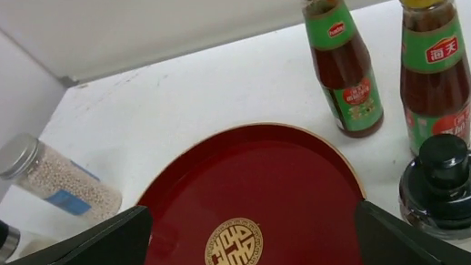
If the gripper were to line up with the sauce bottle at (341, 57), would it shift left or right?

Right

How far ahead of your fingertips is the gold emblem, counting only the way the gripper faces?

~100 millimeters

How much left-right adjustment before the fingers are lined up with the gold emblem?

Left 25 millimeters

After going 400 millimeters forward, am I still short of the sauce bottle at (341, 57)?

No

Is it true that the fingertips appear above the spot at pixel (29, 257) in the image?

Yes

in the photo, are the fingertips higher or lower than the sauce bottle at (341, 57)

Lower

